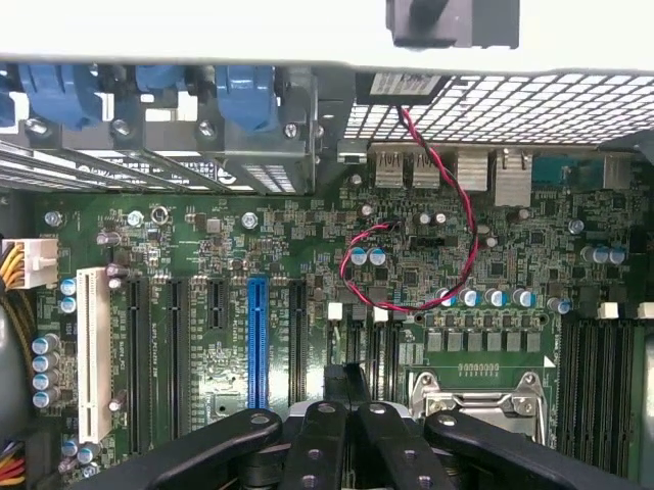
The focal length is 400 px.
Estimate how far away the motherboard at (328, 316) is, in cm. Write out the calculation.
Real size: about 32.1 cm
Opposite edges: (40, 333), (643, 299)
Apparent size = sqrt((643 - 40)^2 + (333 - 299)^2) = 604 px
Depth = focal length * real size / apparent size = 400 * 32.1 / 604 = 21.3 cm
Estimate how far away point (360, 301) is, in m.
0.20
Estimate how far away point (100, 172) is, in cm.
13.9
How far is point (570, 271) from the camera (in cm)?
21.3
